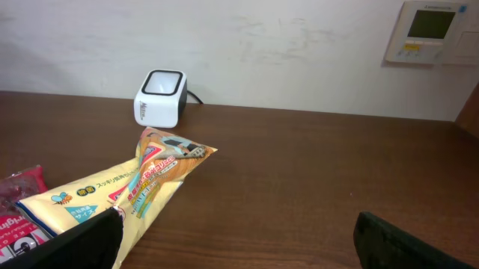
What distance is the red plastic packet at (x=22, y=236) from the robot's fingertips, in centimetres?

26.4

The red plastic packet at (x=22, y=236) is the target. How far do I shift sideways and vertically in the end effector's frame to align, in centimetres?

left 21.3, down 12.0

